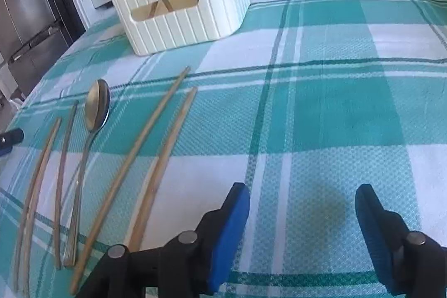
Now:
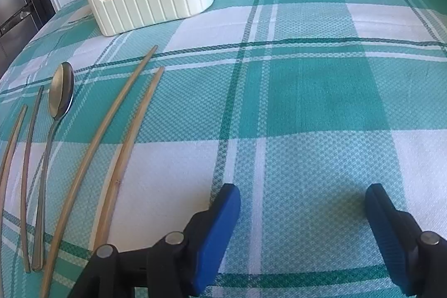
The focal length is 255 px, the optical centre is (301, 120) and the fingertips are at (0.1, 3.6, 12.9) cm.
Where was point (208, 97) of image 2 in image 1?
[239, 115]
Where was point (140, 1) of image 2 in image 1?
[171, 24]
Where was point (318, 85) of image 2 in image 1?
[340, 104]
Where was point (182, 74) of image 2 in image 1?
[214, 94]
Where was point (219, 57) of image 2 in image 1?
[249, 79]
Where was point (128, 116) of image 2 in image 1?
[164, 132]
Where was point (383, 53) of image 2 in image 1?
[402, 72]
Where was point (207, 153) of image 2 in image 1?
[237, 166]
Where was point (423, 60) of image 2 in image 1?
[440, 77]
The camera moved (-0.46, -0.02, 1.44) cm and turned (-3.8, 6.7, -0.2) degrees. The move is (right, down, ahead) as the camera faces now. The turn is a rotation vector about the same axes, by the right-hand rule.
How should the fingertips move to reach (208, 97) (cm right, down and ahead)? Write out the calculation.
Same point in image 1: (239, 115)
Lens distortion: small
Without the rotation = (239, 115) rotated by (3.8, -6.7, 0.2) degrees = (206, 97)
Shift in x = 206 − 208 = -2 px, too small to triangulate
Depth ≈ 16.7 cm
Right of the camera ≈ -6.4 cm
Down from the camera ≈ -1.6 cm
From the fingertips = (right, down, depth) − fingertips = (-6.4, -1.6, 16.7) − (0.1, 3.6, 12.9) = (-6.5, -5.2, 3.8) cm
Would the fingertips close on that exact spot? no
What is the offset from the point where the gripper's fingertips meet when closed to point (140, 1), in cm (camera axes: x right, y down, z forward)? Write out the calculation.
Same point in image 1: (171, 24)
Lens distortion: too large to triangulate
Depth ≈ 21.5 cm
Right of the camera ≈ -17.6 cm
Down from the camera ≈ -13.0 cm
From the fingertips = (right, down, depth) − fingertips = (-17.6, -13.0, 21.5) − (0.1, 3.6, 12.9) = (-17.7, -16.6, 8.6) cm
Would the fingertips close on that exact spot? no
